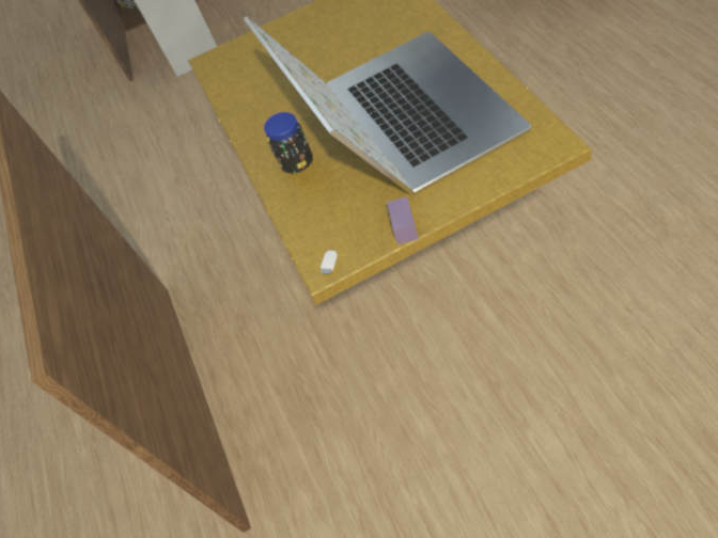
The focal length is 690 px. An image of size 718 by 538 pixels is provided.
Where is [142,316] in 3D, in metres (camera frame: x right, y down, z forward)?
(-0.487, 0.107, 1.586)

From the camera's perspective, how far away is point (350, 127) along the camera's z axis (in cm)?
113.0

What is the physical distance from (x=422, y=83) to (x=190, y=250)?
104.6 centimetres

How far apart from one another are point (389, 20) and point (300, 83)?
0.474 metres

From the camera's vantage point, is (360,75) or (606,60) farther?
(606,60)

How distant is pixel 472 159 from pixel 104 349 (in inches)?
28.07

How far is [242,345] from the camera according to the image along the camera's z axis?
1837 mm

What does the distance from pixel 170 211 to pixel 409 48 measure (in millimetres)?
1116

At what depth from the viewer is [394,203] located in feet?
3.604

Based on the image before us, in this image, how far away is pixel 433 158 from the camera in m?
1.171

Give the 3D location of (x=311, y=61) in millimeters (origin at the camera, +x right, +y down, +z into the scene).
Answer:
(-97, -428, 1427)

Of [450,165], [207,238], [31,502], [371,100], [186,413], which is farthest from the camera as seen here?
[207,238]

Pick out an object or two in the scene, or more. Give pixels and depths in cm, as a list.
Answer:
- plug (328, 262): 109.9 cm
- laptop (407, 110): 125.6 cm
- jar (287, 142): 118.0 cm
- block (402, 220): 107.4 cm

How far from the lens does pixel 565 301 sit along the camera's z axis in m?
1.679

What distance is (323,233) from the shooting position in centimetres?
114.8

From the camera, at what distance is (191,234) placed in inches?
83.40

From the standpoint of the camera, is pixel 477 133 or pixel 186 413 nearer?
pixel 477 133

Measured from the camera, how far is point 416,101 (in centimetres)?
126.2
